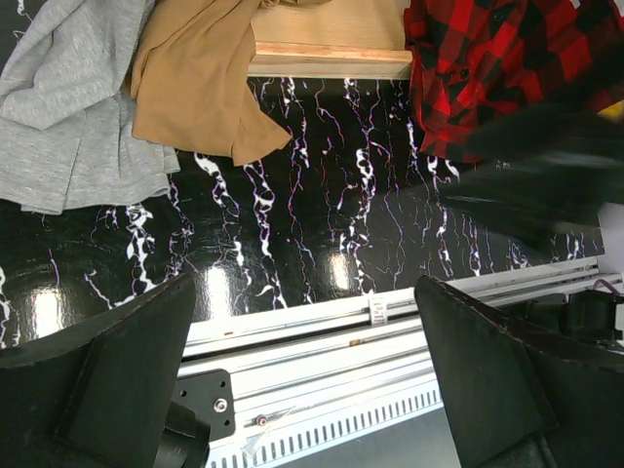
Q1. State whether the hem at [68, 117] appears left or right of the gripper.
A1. left

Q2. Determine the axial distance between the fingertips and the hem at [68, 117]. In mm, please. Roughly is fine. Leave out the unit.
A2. 246

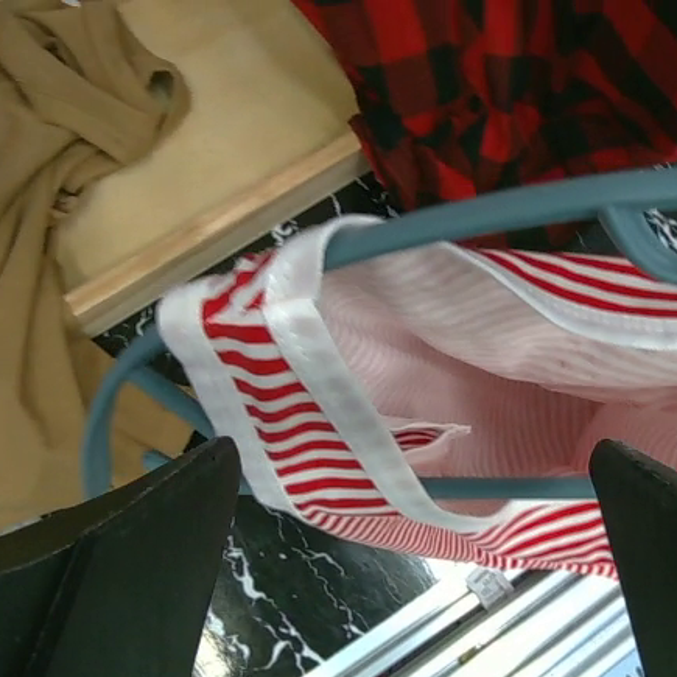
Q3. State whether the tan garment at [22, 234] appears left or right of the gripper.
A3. left

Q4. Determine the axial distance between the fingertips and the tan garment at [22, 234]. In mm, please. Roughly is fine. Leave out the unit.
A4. 247

